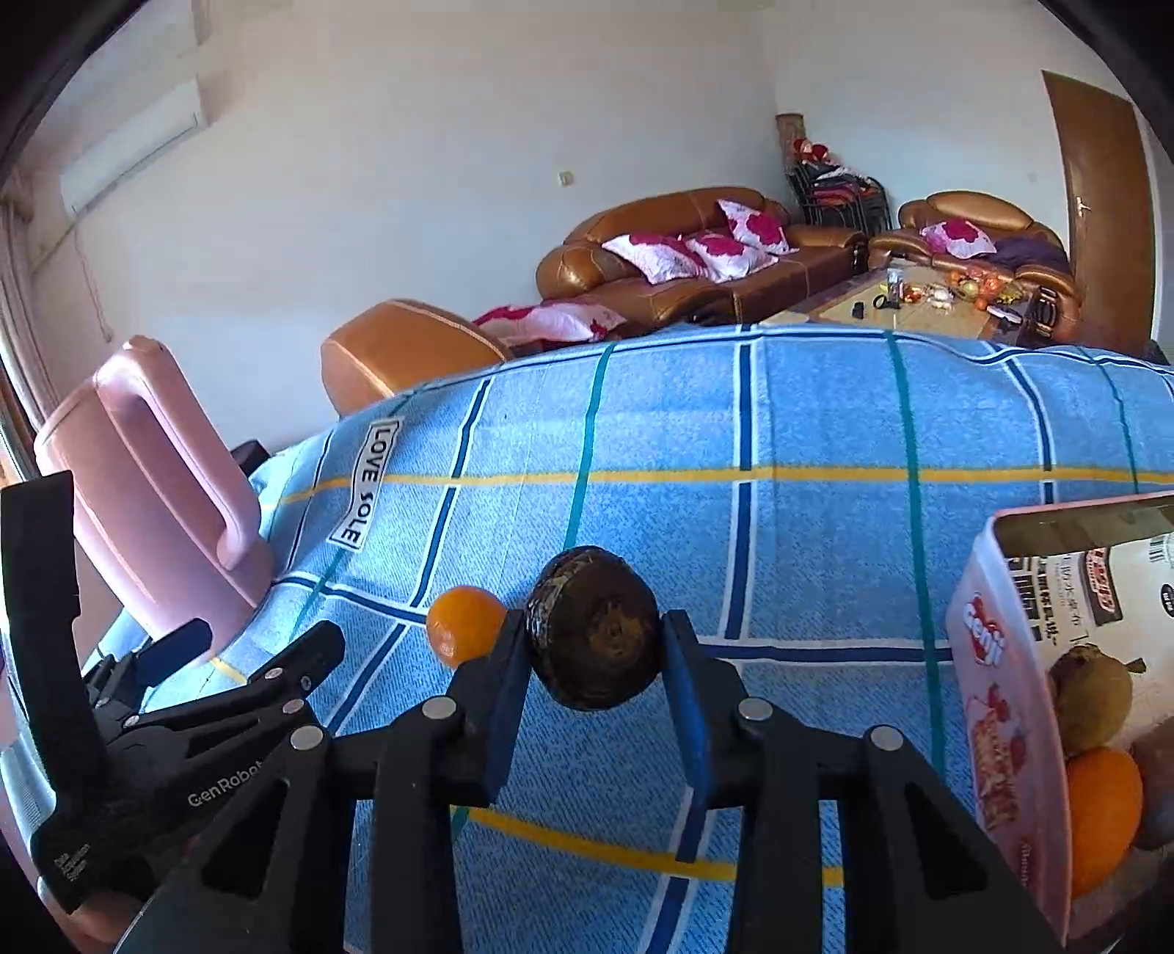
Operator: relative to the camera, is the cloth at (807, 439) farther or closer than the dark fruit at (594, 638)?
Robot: farther
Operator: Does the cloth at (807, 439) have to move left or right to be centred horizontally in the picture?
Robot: left
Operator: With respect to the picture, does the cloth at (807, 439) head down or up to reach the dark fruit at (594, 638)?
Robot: down
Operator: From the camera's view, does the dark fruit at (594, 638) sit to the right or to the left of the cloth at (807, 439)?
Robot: left
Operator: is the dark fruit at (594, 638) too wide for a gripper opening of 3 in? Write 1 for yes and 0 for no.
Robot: 0
